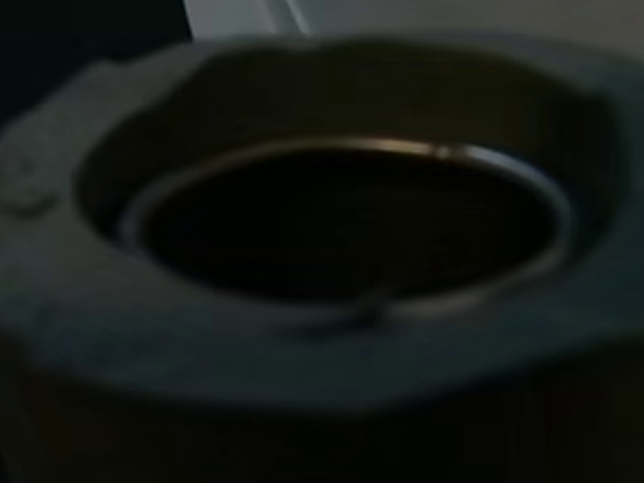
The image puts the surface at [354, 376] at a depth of six centimetres.
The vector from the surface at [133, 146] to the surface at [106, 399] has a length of three centimetres.
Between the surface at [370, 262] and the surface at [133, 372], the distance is five centimetres.
